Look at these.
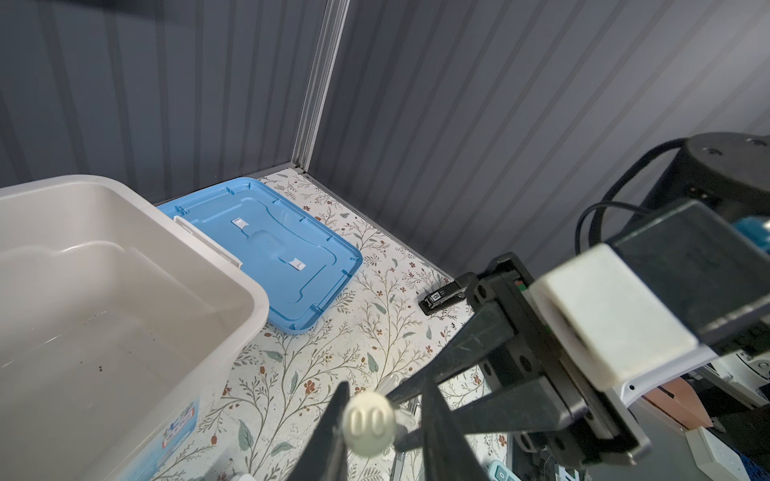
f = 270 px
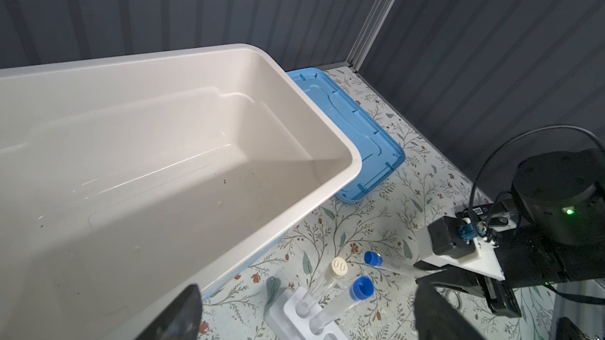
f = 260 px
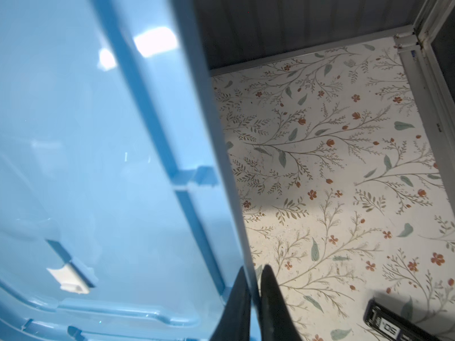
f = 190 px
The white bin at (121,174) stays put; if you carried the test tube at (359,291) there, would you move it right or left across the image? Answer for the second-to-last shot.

left

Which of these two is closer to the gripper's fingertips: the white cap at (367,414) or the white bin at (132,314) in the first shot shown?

the white cap

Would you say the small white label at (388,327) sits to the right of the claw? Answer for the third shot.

yes

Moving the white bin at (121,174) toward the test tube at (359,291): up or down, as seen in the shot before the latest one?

down

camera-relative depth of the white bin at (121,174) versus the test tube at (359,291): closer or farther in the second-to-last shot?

farther

